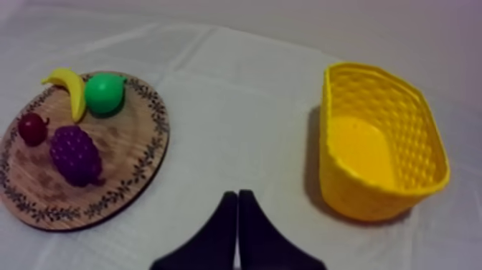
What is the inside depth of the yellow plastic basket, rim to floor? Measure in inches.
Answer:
roughly 4.0 inches
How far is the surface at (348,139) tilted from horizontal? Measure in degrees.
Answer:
roughly 2°
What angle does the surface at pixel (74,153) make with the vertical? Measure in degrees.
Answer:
roughly 79°
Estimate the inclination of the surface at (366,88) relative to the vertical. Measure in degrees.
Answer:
roughly 6°
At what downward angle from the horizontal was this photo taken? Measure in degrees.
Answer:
roughly 50°
